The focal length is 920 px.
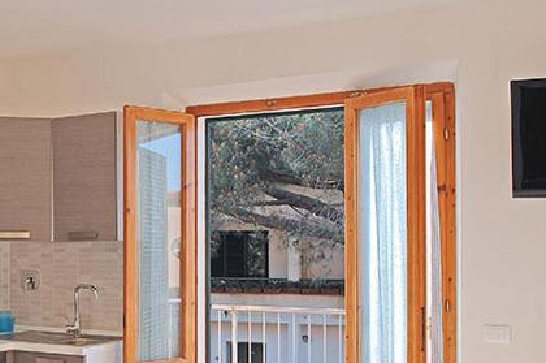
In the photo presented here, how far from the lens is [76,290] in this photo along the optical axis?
5.57m

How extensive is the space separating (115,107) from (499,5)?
92.4 inches

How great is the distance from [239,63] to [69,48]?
3.75ft

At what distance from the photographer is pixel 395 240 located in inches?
189

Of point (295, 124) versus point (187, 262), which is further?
point (295, 124)

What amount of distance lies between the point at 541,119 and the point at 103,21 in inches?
90.3

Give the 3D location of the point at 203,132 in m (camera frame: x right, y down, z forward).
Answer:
(-0.44, -0.31, 5.78)

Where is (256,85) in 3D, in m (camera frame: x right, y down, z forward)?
(-0.10, -0.55, 5.30)

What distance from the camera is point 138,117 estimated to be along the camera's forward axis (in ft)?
17.1

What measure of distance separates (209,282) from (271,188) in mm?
1867

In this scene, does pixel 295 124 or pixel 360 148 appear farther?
pixel 295 124

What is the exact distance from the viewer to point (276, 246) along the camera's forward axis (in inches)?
294

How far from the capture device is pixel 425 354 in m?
4.65

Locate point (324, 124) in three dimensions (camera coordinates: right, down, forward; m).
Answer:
(0.40, -0.45, 7.44)

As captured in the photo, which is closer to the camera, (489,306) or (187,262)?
(489,306)

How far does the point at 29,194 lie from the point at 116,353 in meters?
1.10

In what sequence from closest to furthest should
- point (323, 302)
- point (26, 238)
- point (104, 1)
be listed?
1. point (104, 1)
2. point (26, 238)
3. point (323, 302)

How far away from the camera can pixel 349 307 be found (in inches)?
196

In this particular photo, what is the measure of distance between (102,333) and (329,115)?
9.05ft

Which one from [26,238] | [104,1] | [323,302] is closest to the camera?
[104,1]

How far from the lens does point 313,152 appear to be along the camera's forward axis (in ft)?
24.4

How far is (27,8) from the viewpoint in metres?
4.65

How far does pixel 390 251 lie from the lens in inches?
190
